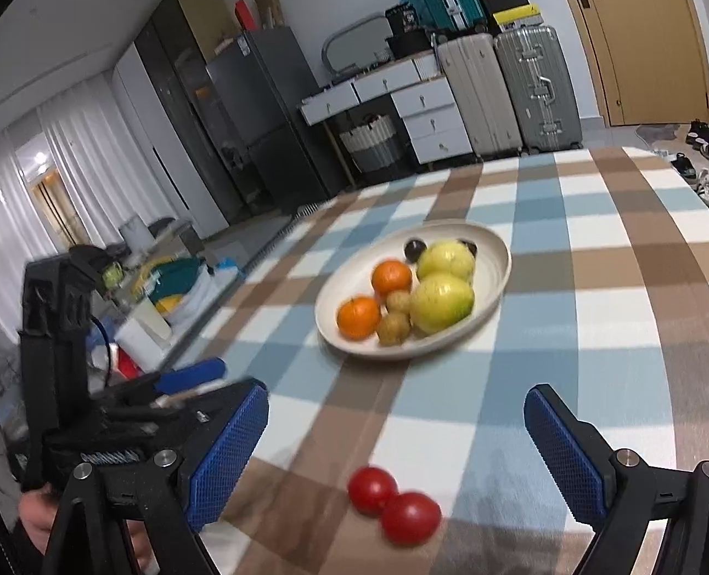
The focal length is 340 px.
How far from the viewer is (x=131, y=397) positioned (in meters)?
0.162

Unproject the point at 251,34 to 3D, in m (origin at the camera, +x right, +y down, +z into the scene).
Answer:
(-0.823, -1.847, 1.876)

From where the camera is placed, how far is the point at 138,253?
1454mm

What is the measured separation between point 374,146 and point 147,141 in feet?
8.613

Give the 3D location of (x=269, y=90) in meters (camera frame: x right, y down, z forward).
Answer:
(-0.661, -1.432, 2.116)

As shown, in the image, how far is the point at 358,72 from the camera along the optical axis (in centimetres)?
206.5

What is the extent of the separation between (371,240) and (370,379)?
0.260m

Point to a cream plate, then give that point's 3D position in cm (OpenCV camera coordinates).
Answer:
(496, 258), at (14.0, -3.0, 31.3)

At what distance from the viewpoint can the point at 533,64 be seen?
1.350 meters

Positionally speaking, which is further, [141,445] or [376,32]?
[376,32]

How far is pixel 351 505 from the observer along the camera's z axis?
0.193 meters

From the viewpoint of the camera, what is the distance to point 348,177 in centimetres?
259.0

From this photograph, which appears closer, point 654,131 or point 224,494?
point 224,494

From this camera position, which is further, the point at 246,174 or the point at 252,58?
the point at 246,174

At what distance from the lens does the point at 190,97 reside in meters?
2.606

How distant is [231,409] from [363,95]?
2.272 metres

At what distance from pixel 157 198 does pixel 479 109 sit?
333.3 cm

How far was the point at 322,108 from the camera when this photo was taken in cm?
213.4
